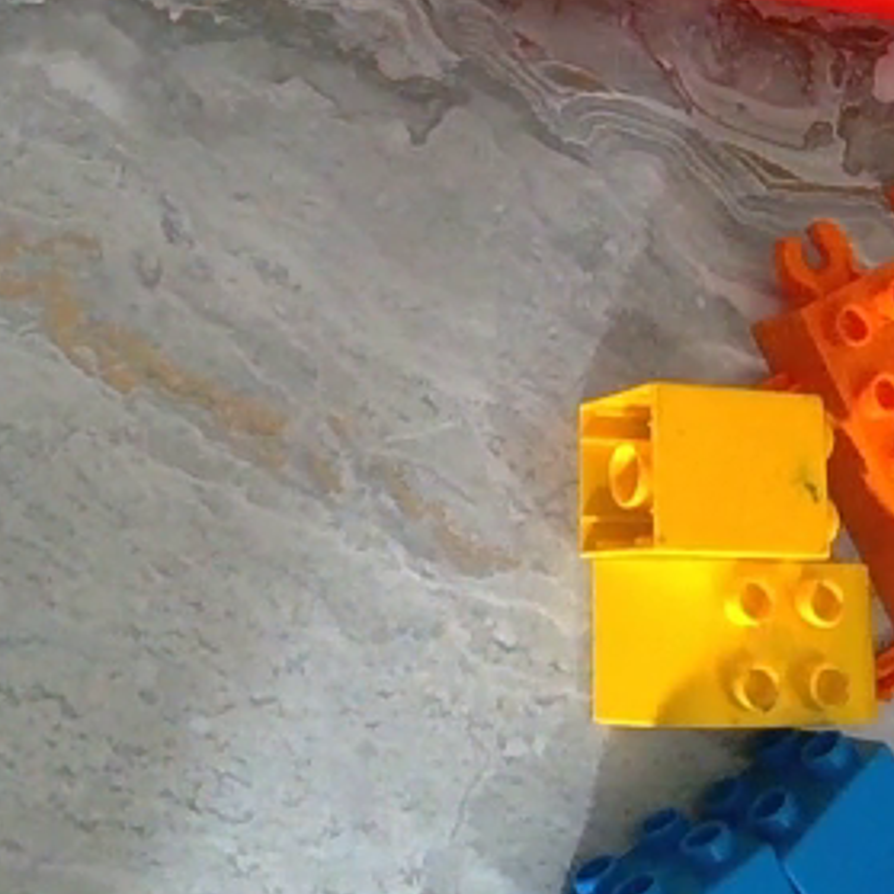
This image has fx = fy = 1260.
[INFO] the yellow brick at <690, 469> longest dimension: 0.048 m.
[INFO] the yellow brick at <690, 469> width: 0.030 m.
[INFO] viewer distance to the yellow brick at <690, 469>: 0.234 m.
